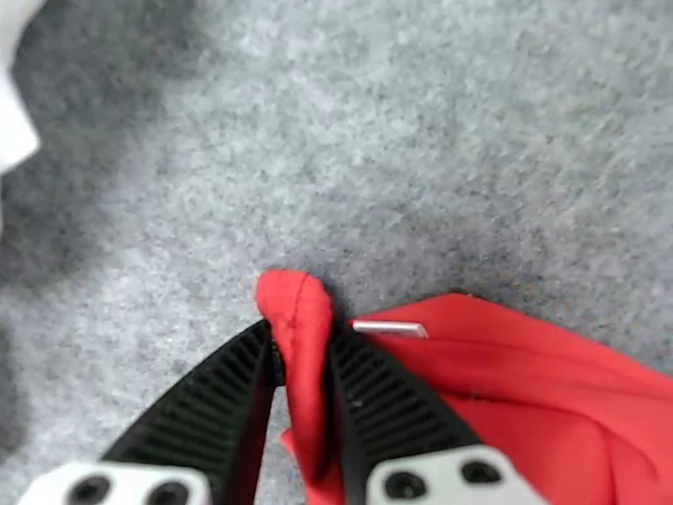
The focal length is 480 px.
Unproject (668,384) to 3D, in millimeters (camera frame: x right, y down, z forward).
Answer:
(86, 35, 120)

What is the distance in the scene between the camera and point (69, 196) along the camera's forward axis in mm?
121

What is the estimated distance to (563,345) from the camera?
4.78 inches

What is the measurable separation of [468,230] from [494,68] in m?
0.040

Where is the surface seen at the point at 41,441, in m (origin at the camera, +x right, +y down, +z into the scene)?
(-0.089, 0.061, 0.150)

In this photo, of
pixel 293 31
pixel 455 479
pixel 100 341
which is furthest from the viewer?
pixel 100 341

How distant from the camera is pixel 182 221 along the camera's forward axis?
12.4cm

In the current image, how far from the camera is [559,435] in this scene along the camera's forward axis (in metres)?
0.119

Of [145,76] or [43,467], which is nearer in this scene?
[145,76]

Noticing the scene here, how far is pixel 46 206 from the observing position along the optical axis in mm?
122

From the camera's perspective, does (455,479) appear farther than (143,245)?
No

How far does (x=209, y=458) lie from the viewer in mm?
81

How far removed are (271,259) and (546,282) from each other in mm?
75

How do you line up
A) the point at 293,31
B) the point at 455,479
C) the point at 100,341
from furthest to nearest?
the point at 100,341 > the point at 293,31 > the point at 455,479

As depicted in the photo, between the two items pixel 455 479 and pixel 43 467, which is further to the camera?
pixel 43 467

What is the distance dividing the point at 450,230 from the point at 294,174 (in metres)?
0.043

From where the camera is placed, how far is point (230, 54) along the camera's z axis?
11.0 cm

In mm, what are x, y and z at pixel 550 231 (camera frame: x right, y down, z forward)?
(60, -4, 127)

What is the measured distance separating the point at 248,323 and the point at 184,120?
0.187ft

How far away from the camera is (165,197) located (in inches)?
4.80

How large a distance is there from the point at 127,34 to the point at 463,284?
10.3 centimetres

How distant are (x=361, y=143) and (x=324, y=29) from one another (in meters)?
0.027

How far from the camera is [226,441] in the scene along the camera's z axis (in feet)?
0.278
